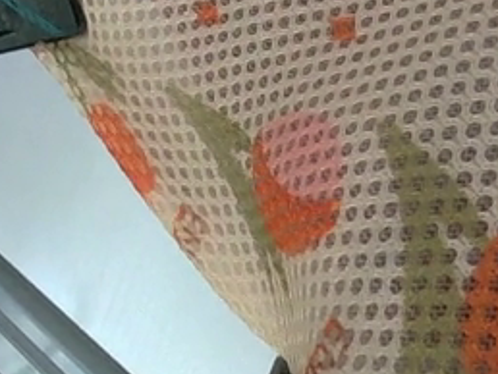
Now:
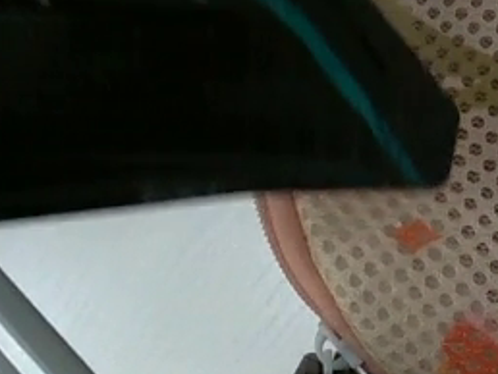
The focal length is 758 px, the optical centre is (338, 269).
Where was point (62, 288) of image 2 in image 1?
[63, 277]
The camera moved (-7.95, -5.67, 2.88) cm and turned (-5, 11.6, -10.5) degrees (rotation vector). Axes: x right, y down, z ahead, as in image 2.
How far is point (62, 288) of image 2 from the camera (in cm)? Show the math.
Match in image 1: (63, 277)
Lens distortion: small
Corrected for the turn = (63, 277) rotated by (5, -11.6, 10.5) degrees = (-119, 137)
Disparity in x = -119 - 62 = -181 px
Pixels from centre = -119 - 338 = -457 px
Depth = (focal length * move right - pixels from centre * move ahead) / disparity = (758 * (-7.95) - (-457) * 2.88) / (-181) = (-6026.1 - (-1316.16)) / (-181) = -4709.94 / (-181) = 26.0 cm
